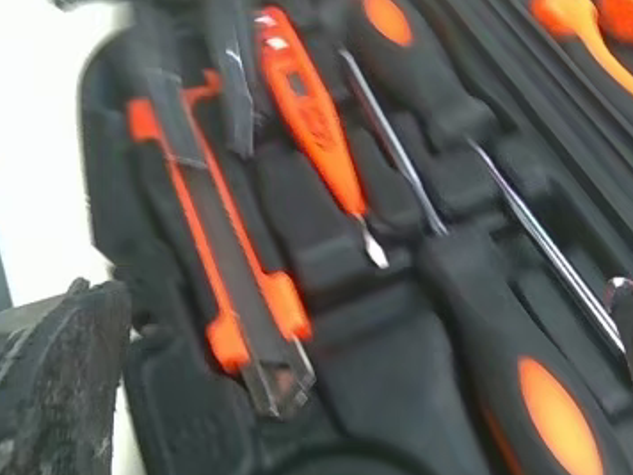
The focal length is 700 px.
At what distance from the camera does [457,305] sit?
0.195m

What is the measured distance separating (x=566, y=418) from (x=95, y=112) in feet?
0.608

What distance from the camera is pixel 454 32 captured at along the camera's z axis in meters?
0.254

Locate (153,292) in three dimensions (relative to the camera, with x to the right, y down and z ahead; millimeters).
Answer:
(-48, 16, 202)

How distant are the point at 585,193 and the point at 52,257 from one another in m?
0.190

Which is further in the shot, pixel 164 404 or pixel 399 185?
pixel 399 185

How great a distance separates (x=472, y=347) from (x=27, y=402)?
14.1 cm

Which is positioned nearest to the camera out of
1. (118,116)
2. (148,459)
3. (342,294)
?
(148,459)

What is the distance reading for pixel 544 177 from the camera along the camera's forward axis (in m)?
0.219

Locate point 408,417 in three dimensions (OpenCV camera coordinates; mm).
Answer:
(24, 48, 186)

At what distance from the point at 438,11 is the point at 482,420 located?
6.09 inches

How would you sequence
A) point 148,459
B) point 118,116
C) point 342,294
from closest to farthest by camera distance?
point 148,459 → point 342,294 → point 118,116

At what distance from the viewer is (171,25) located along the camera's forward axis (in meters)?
0.255

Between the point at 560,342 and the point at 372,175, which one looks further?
the point at 372,175

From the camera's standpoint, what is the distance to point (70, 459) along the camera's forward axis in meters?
0.074

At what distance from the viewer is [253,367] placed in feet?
0.634

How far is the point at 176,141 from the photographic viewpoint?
23.3 cm

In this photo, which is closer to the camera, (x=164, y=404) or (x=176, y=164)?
(x=164, y=404)

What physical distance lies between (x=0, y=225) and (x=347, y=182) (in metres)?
0.147

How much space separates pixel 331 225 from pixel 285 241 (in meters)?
0.015

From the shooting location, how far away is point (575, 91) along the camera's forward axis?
22.8 cm

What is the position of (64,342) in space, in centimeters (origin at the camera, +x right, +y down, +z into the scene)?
(-2.7, 1.1, 7.6)

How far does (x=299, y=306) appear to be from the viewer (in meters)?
0.207
